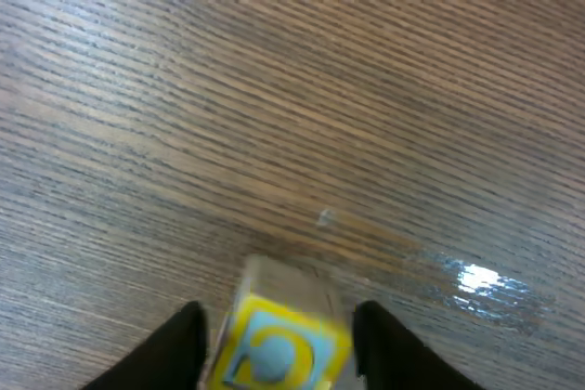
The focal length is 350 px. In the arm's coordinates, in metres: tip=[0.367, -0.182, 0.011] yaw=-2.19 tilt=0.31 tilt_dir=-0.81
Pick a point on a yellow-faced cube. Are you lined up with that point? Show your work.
Yellow-faced cube: pixel (280, 349)
Going straight down, the gripper lands at: (283, 320)
Offset right in the picture ~ -0.001 m
Offset up in the picture ~ -0.003 m
Picture right, in the arm's axes = (cos(yaw), sin(yaw)) = (cos(-2.19), sin(-2.19)) = (-0.580, -0.814)
Picture up, in the arm's axes = (-sin(yaw), cos(yaw)) = (0.814, -0.580)
Move = offset right * picture right + offset up * picture up = -0.001 * (-0.580, -0.814) + (-0.003) * (0.814, -0.580) = (-0.002, 0.003) m
Goal = tip + move = (0.367, -0.182) + (-0.002, 0.003) = (0.365, -0.179) m
Distance to move = sqrt((-0.002)**2 + 0.003**2) = 0.004 m
Lined up (within 0.02 m)? 0.004 < 0.02, so yes
